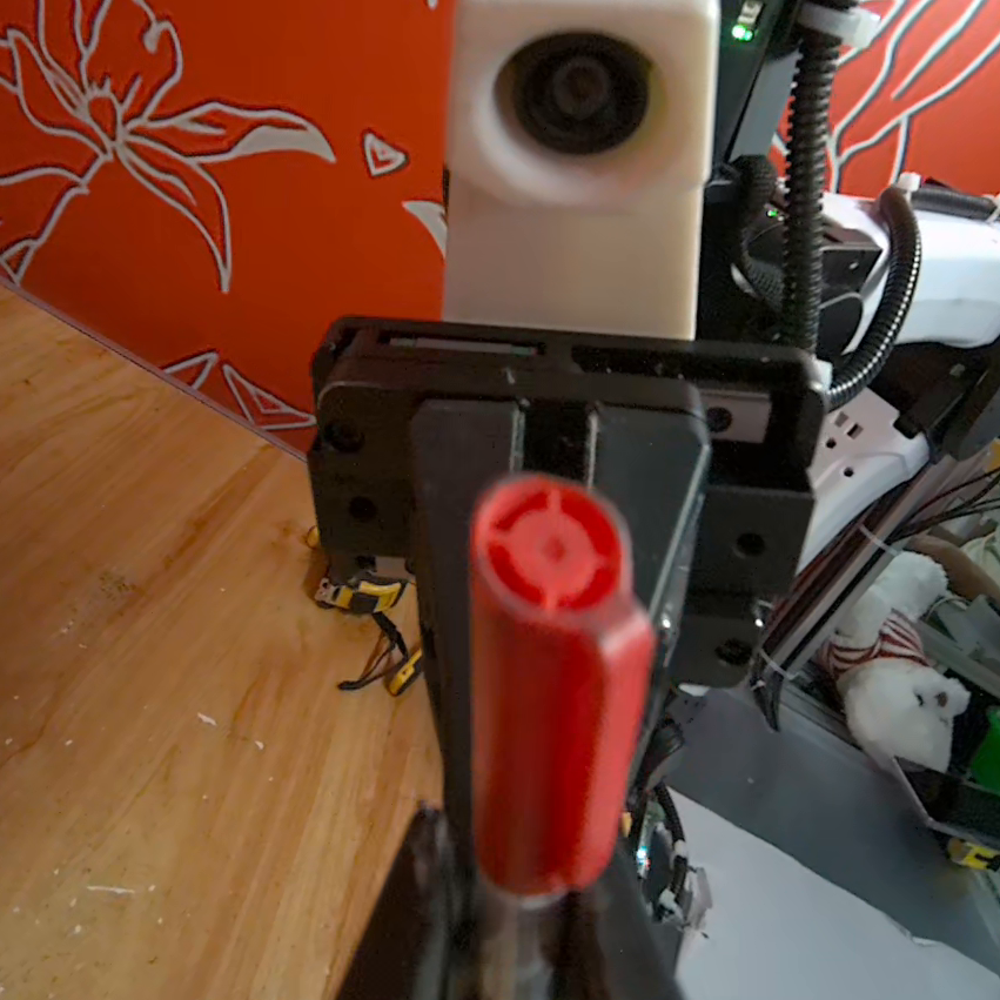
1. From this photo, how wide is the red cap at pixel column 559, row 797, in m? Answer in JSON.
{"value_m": 0.014}
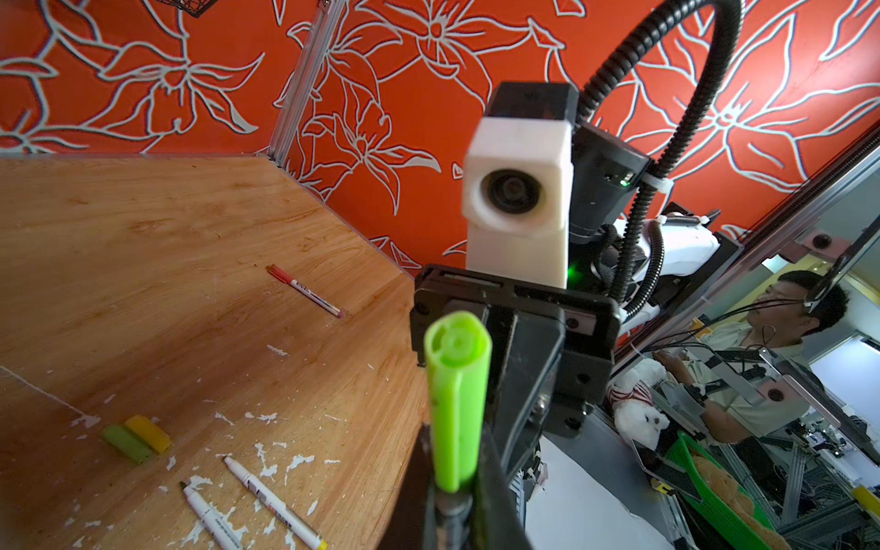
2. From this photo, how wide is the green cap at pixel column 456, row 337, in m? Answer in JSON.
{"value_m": 0.011}
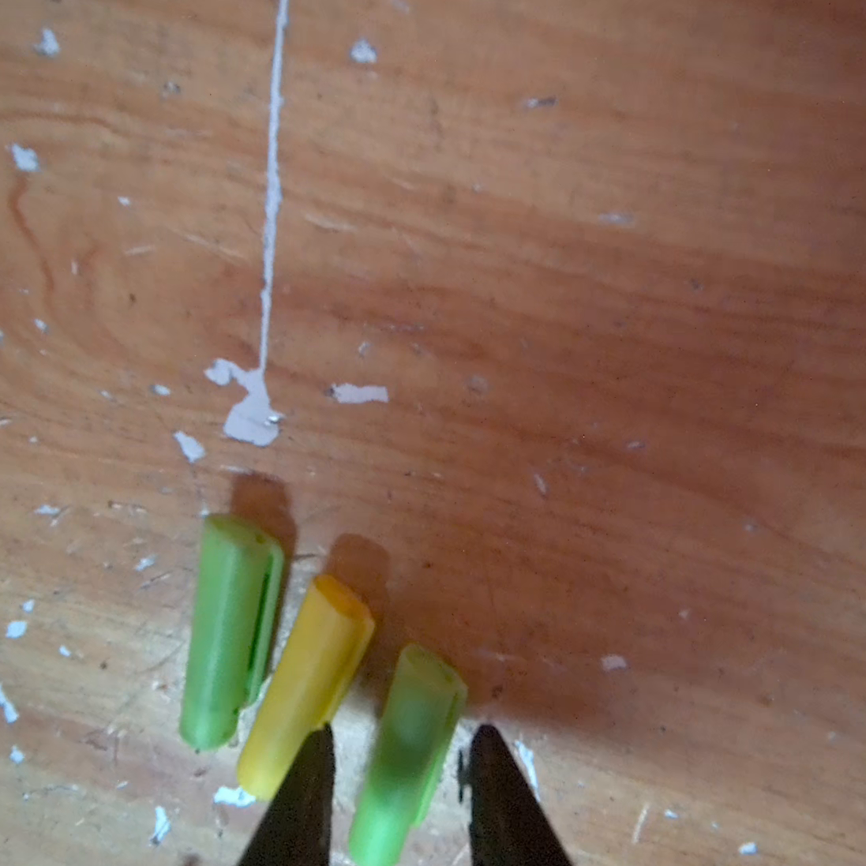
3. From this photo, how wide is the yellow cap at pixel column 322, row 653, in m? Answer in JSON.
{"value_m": 0.013}
